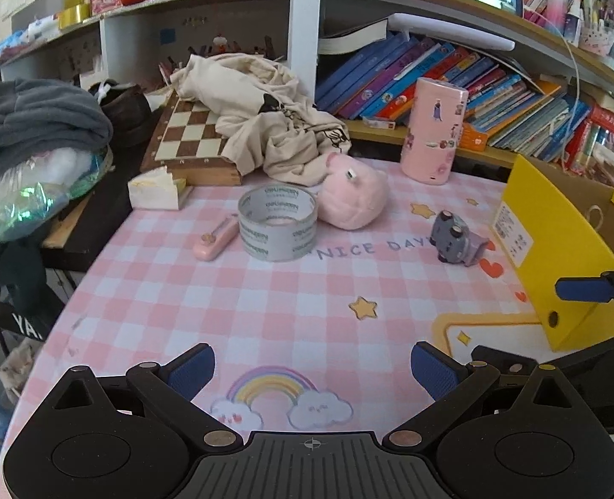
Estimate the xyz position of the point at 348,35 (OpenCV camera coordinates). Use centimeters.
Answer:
(6.6, -35.8, 43.8)

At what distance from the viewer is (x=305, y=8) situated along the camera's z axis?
1.248ft

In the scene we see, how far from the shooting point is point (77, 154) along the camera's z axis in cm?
32.7

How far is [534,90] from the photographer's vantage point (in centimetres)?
48.2

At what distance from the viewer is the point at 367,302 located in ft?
0.932

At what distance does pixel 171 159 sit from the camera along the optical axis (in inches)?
15.72

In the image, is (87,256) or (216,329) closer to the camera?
(216,329)

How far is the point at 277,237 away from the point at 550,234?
0.288 m

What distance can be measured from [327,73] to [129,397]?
60.0 cm

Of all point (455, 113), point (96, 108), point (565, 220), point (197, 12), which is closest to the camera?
point (565, 220)

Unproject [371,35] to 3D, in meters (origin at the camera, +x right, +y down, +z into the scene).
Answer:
(0.104, -0.360, 0.436)

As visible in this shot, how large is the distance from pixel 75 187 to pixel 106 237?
9.6 cm

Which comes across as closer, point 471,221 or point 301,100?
point 471,221

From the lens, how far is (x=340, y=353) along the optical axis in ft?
0.793

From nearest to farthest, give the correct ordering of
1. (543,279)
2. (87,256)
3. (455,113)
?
1. (543,279)
2. (87,256)
3. (455,113)

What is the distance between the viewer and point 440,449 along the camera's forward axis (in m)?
0.051

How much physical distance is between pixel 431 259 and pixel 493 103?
1.415 feet

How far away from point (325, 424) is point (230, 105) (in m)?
0.388

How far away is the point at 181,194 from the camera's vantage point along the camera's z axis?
39.0 cm

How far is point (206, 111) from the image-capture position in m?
0.434

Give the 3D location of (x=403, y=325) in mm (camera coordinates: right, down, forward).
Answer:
(85, 67, 265)

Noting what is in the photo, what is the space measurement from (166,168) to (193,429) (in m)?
0.374

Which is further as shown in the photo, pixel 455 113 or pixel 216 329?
pixel 455 113
